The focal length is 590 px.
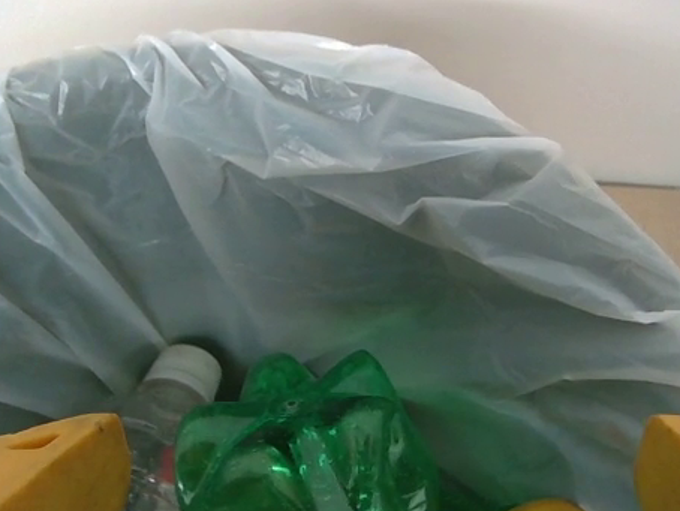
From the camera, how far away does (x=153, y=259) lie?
0.196 m

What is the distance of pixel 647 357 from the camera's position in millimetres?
118

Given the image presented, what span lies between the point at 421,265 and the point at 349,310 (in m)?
0.043

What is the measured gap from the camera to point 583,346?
130 millimetres

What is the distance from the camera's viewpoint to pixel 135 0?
347 millimetres

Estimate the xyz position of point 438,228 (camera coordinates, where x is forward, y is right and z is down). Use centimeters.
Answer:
(13.9, 2.3, -0.6)

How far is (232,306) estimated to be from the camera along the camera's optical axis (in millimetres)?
217

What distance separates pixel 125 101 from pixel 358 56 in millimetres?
57

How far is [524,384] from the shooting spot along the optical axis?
0.503 ft

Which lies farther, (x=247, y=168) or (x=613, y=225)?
(x=247, y=168)

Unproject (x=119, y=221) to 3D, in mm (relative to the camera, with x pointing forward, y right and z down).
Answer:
(177, -64, -10)

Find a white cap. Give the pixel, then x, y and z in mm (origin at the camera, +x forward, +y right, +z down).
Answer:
(187, 367), at (236, -59, 43)

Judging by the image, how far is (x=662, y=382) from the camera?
4.59 inches

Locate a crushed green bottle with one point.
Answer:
(306, 487)

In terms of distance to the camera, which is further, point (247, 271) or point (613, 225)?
point (247, 271)

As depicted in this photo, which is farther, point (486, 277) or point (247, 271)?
point (247, 271)

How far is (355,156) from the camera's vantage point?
13.9 cm

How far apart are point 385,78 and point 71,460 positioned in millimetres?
102

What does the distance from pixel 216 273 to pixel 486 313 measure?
0.091 meters
